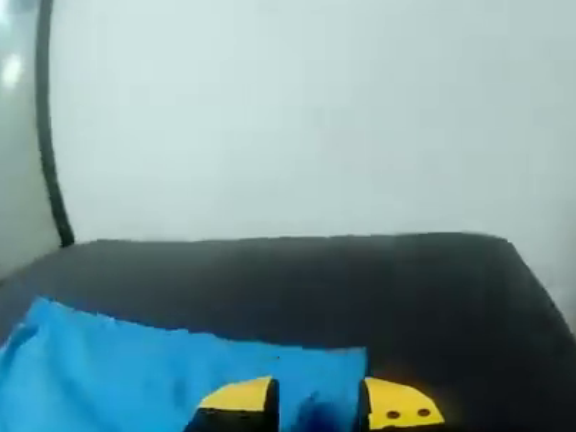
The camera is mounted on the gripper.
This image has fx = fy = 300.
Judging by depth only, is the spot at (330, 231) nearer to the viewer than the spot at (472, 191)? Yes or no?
No
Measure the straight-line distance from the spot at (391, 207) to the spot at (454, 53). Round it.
28 cm
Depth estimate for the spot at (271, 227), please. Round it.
58 cm
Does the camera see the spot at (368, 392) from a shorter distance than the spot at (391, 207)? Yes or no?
Yes
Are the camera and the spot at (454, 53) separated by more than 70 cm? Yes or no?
No
